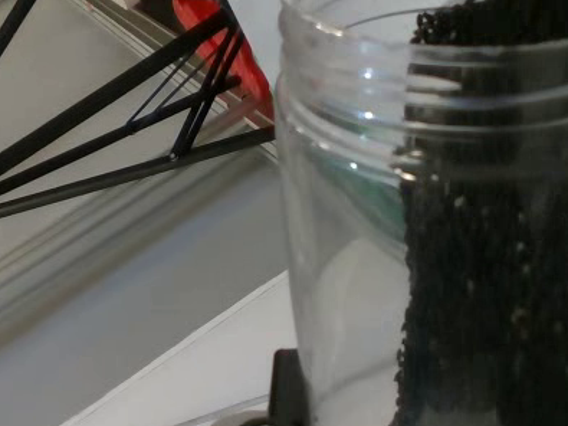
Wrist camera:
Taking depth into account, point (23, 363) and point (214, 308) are 0.277 m apart.
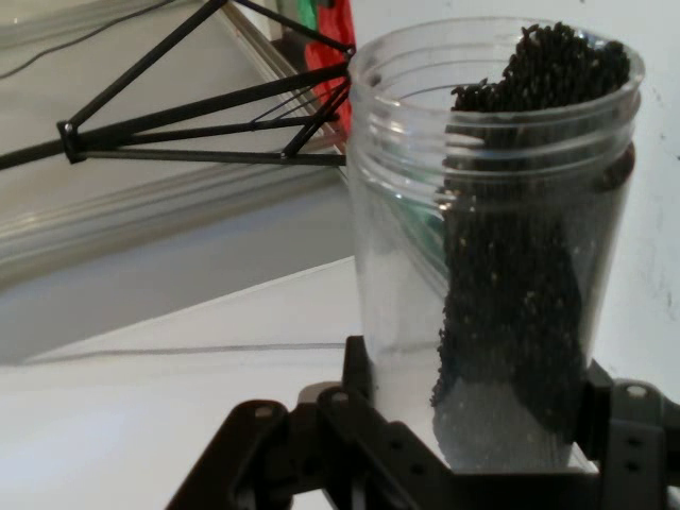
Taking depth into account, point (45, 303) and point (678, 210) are 0.972 m apart.
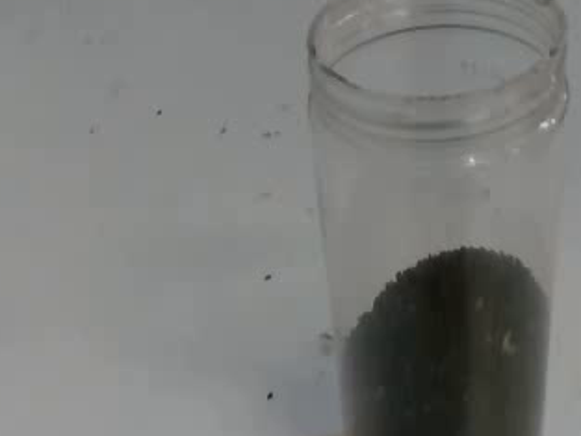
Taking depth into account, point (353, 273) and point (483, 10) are 0.076 m apart.
